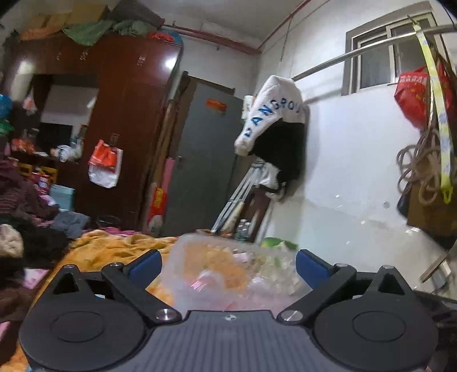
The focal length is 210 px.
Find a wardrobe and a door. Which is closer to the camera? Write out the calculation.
Wardrobe: pixel (114, 129), depth ≈ 194.0 cm
Door: pixel (200, 160), depth ≈ 258.8 cm
Depths: 194.0 < 258.8
Closer: wardrobe
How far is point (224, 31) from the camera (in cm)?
235.9
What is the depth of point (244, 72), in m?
2.669
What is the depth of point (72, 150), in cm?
189.4
